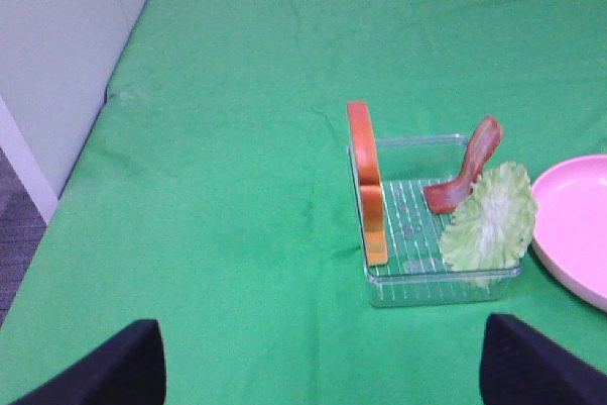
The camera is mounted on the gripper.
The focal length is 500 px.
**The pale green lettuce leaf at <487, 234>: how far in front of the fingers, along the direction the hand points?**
About 13.0 inches

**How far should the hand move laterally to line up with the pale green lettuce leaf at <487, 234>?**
6.4 inches right

